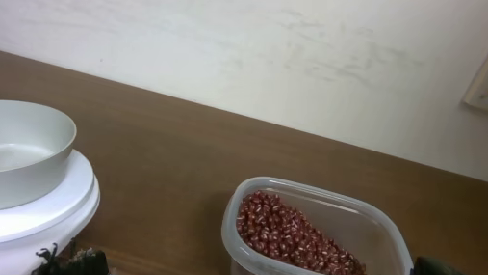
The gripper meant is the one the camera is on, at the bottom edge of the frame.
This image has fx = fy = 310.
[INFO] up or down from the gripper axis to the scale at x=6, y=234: down
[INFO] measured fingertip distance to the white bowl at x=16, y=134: 32.8 centimeters
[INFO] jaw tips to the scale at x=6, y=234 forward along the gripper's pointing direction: 11.6 centimeters
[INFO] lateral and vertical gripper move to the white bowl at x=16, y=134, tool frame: 24.6 centimeters left and 3.9 centimeters down
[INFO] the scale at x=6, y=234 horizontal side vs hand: left
